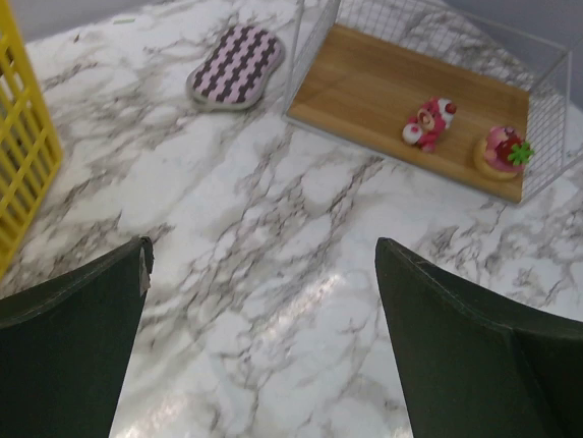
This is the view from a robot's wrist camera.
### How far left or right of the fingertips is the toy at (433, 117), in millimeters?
177 to the right

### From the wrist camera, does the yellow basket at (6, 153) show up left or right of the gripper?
left

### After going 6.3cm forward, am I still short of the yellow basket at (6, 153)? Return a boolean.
true

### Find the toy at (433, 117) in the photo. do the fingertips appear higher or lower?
lower

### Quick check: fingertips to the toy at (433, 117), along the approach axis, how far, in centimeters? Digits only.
26.8

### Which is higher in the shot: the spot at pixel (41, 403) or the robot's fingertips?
the robot's fingertips

